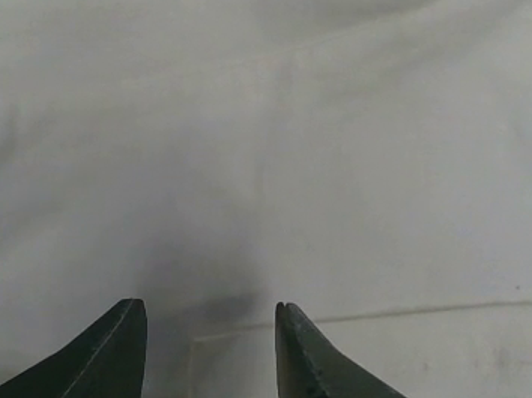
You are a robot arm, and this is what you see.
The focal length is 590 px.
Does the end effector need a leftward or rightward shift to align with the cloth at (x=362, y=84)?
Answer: right
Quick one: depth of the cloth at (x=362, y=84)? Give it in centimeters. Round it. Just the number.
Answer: 16
